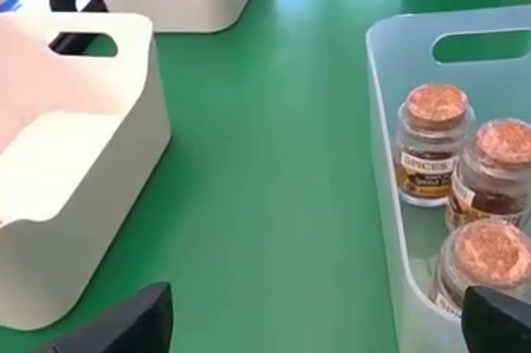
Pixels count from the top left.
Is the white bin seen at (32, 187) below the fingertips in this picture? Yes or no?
No.

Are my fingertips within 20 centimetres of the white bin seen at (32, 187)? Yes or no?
No.

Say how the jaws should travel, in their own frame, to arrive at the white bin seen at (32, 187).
Left 16.9 centimetres, down 3.5 centimetres, forward 22.6 centimetres.

